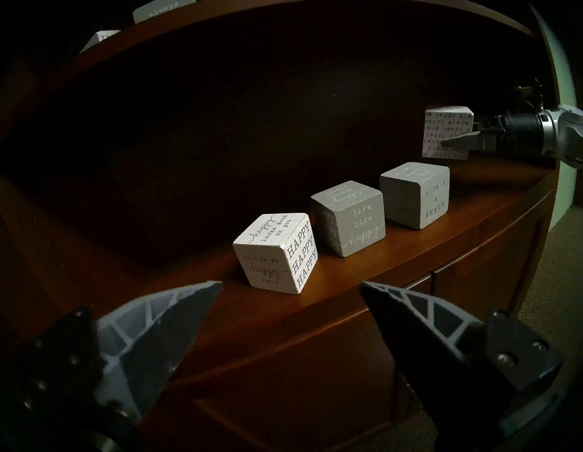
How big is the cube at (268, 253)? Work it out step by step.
True span: about 11.1 cm
Edges: (236, 255), (317, 252)
Span in pixels = sqrt((317 - 236)^2 + (255 - 252)^2) = 81 px
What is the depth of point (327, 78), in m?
0.43
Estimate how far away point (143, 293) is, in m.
0.37
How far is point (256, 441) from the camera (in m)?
0.38
